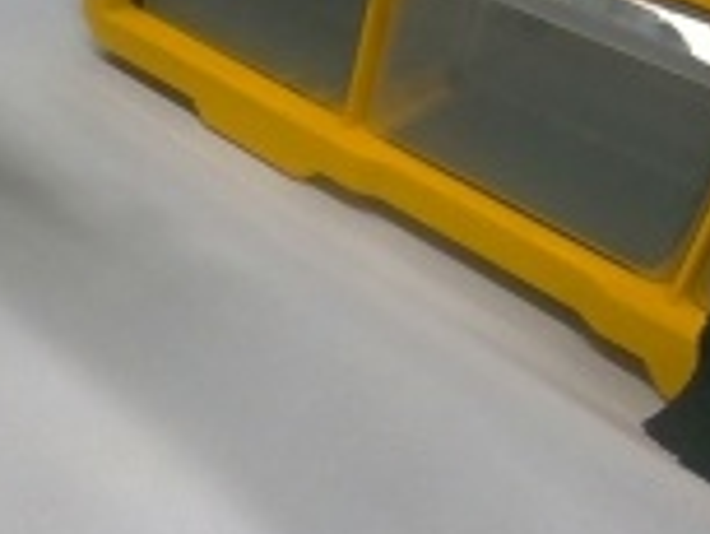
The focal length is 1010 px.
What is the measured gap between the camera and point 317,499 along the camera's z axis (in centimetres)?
25.7

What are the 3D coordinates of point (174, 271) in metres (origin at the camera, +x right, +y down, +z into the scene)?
(-0.058, 0.001, 0.318)

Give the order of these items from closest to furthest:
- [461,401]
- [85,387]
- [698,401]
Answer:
[698,401], [85,387], [461,401]

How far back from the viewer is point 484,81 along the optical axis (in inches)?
12.78

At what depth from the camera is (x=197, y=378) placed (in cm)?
28.3

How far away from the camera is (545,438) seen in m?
0.292

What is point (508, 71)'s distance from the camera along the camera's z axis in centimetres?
31.9

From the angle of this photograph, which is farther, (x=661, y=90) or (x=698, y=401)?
(x=661, y=90)

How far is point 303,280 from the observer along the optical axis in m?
0.327

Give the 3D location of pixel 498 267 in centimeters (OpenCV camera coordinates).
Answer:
(4.6, 0.0, 35.2)

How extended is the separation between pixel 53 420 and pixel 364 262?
0.123 m

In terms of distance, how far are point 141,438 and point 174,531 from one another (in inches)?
1.20

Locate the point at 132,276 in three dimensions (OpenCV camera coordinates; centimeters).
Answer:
(-7.1, 0.3, 31.3)

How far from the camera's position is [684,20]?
0.900ft

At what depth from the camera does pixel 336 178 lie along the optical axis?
360mm

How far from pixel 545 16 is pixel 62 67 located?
8.39 inches

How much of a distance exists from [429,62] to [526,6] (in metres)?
0.049

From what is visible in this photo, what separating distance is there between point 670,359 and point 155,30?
226mm

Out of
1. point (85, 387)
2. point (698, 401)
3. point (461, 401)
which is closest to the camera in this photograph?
point (698, 401)

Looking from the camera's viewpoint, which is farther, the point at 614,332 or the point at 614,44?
the point at 614,332

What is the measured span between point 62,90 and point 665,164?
229 mm

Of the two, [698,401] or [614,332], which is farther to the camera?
[614,332]

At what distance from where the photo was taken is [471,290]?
13.41 inches
